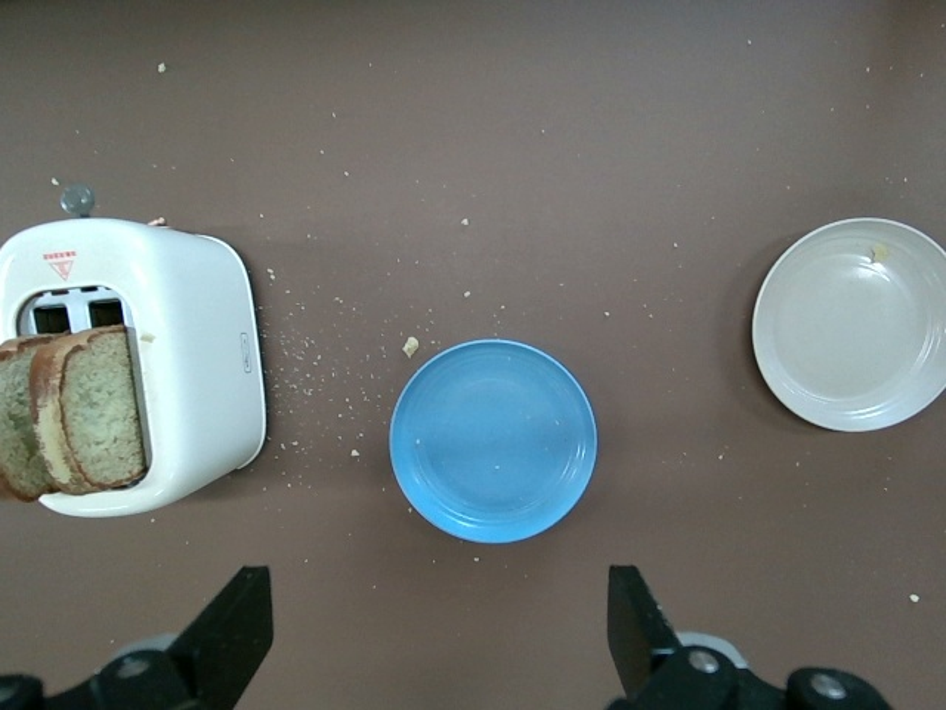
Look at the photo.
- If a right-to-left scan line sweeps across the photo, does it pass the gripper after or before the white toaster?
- Before
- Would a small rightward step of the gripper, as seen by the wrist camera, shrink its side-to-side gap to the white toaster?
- No
